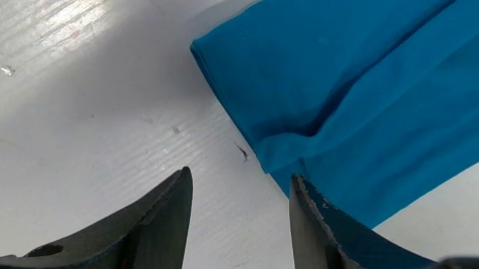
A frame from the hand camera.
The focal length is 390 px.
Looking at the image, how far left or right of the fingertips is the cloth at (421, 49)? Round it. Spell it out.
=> Right nine centimetres
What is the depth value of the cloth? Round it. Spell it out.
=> Twenty-one centimetres
